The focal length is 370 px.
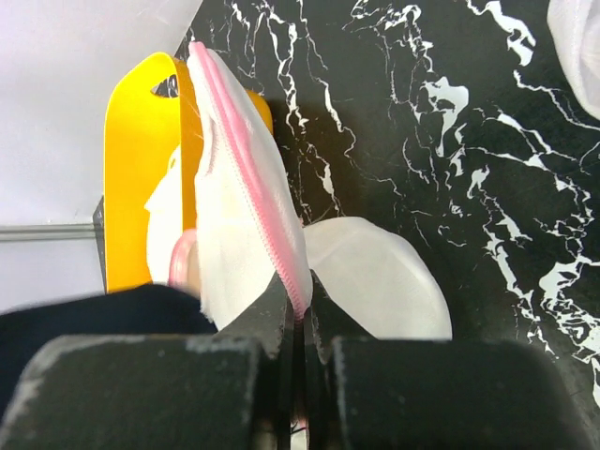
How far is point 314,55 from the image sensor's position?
1.163 feet

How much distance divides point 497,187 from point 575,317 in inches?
3.51

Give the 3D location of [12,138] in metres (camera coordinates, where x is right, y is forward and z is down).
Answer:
(-0.496, 0.618, -0.155)

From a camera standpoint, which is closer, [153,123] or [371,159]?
[371,159]

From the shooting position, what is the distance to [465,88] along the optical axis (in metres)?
0.252

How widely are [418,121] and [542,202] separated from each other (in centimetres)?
10.4

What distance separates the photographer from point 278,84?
392mm

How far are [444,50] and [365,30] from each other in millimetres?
80

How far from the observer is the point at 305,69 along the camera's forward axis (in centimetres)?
36.4

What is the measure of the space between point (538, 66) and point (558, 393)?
251mm

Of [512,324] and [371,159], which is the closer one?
[512,324]

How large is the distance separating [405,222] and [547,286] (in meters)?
0.104

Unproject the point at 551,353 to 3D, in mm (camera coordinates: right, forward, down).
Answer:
(150, 219, 75)

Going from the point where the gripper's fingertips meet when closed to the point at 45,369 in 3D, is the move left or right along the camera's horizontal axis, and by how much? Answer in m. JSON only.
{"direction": "left", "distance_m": 0.021}

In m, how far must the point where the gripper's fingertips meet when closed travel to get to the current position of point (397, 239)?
0.157

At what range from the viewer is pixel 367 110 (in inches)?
12.24

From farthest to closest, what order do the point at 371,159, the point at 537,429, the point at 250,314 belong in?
the point at 371,159 > the point at 250,314 > the point at 537,429

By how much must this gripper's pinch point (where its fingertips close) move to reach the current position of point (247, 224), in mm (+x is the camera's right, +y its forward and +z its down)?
(-29, 53, -22)

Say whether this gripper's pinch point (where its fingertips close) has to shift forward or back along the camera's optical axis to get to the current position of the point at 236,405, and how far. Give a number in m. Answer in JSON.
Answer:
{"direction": "back", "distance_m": 0.118}

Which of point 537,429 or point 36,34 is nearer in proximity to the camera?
point 537,429

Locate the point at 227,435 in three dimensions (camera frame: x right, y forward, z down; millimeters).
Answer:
(-6, 30, 17)

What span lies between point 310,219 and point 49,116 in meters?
0.524

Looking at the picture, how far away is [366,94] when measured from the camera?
0.311 metres

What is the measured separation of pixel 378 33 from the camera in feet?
0.989

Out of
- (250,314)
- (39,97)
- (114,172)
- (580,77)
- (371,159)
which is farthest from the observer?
(39,97)

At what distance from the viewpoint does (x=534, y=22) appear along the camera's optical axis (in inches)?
8.70

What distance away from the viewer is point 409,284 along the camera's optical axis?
266 millimetres
